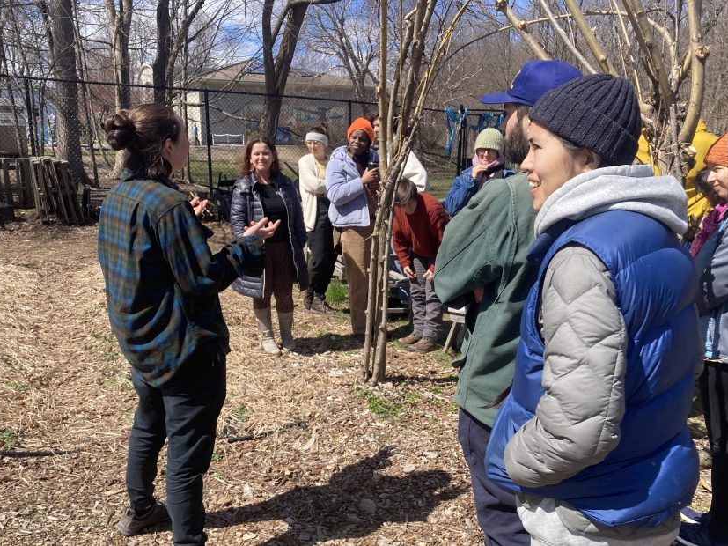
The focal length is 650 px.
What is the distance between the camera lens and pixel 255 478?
3.52m

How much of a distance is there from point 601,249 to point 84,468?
10.4ft

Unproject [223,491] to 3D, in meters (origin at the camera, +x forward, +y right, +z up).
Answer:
(3.38, -0.73, -1.14)

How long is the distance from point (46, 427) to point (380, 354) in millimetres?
2173

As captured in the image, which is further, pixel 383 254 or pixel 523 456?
pixel 383 254

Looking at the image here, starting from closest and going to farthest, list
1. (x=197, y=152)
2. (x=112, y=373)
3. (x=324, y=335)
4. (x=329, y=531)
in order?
(x=329, y=531) → (x=112, y=373) → (x=324, y=335) → (x=197, y=152)

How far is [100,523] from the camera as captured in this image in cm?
309

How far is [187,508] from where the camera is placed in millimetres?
2574

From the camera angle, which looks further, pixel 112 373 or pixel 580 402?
pixel 112 373

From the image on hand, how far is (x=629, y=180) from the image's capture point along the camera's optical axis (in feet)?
4.93

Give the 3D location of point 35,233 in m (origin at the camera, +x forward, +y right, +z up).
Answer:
(10.02, -5.08, 0.61)

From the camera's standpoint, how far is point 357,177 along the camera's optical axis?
555cm

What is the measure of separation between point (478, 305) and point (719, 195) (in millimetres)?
1466

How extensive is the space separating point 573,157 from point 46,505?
9.90 feet

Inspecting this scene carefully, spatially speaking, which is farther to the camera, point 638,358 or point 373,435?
point 373,435

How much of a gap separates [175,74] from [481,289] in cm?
1611

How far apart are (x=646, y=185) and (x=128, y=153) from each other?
1.82 metres

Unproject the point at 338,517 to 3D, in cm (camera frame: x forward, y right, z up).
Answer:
(322, -13, -121)

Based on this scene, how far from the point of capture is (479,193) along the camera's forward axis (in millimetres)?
2105

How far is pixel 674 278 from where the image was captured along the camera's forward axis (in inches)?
58.0

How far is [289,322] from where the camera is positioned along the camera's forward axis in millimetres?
5389

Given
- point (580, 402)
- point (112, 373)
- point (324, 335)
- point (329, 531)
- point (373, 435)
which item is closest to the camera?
point (580, 402)

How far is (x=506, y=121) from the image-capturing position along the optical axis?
88.1 inches
